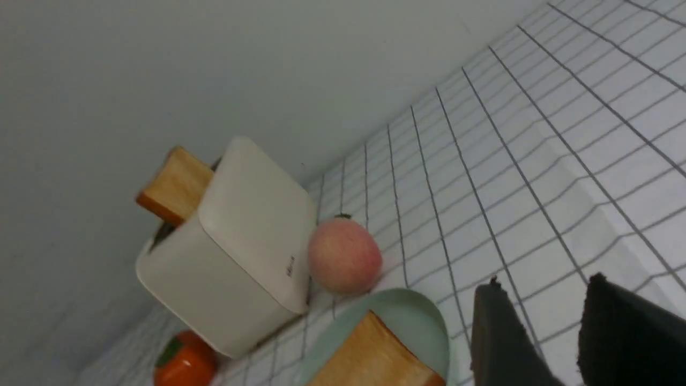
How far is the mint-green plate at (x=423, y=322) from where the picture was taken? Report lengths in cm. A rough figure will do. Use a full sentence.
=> The mint-green plate at (x=423, y=322) has a depth from the camera of 40 centimeters.
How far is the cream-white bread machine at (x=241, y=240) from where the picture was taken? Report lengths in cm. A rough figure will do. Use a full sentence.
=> The cream-white bread machine at (x=241, y=240) has a depth from the camera of 50 centimeters.
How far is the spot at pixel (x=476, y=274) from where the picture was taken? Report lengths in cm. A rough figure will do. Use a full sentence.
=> The spot at pixel (x=476, y=274) has a depth from the camera of 40 centimeters.
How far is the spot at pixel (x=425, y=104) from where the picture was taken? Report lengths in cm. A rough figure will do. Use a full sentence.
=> The spot at pixel (x=425, y=104) has a depth from the camera of 72 centimeters.
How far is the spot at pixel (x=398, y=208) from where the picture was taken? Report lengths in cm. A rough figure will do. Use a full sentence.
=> The spot at pixel (x=398, y=208) has a depth from the camera of 56 centimeters.
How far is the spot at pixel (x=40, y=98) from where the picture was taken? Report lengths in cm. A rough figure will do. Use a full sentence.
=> The spot at pixel (x=40, y=98) has a depth from the camera of 71 centimeters.
